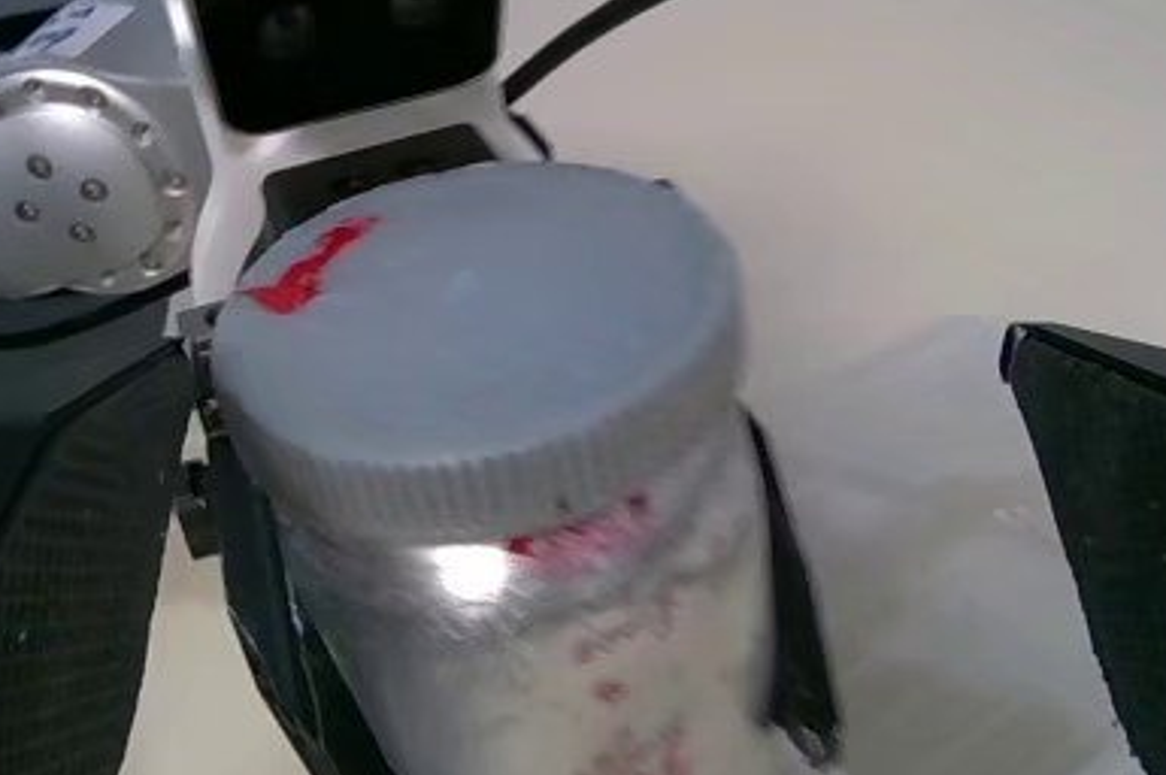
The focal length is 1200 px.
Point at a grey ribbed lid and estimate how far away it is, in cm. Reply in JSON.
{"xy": [483, 349], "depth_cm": 9.5}
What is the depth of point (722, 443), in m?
0.096
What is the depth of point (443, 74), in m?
0.171
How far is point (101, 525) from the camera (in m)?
0.080
